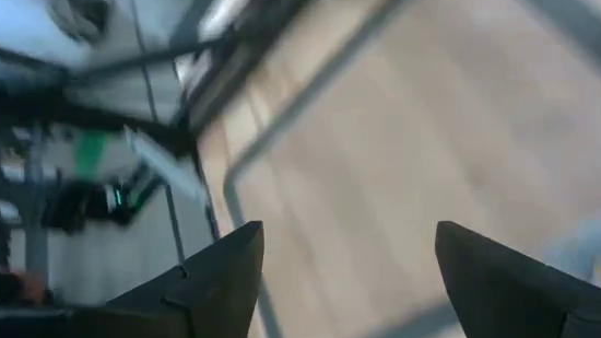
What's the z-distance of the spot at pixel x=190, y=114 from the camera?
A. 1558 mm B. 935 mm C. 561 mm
C
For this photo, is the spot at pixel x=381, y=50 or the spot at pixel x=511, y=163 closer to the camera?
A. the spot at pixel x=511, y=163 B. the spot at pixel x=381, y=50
A
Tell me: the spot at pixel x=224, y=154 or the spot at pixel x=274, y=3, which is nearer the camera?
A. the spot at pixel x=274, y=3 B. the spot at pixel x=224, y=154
A
